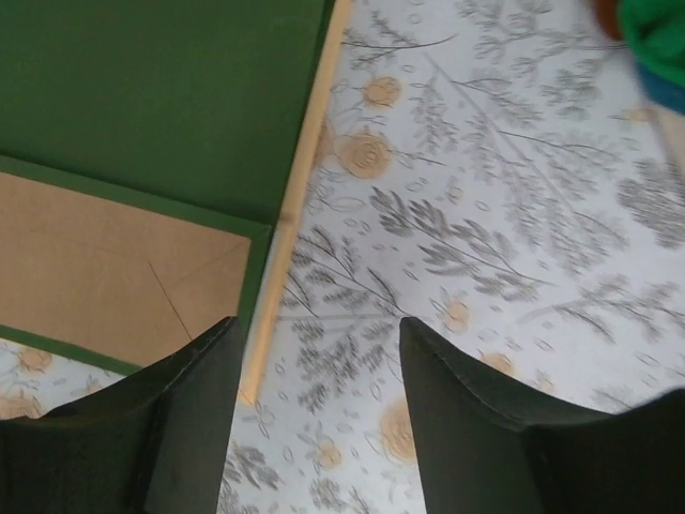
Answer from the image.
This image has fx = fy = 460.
> I want to know how far the point at (652, 73) is from the camera. Answer in m.
0.253
> What distance separates the point at (170, 200) from the camera in m?
0.254
> What's the camera's distance to the point at (250, 120) in m?
0.259
> Is distance camera to the point at (97, 122) smaller than 0.1m?
no
> So how far away from us is the point at (378, 449) in this picture in m?
0.261
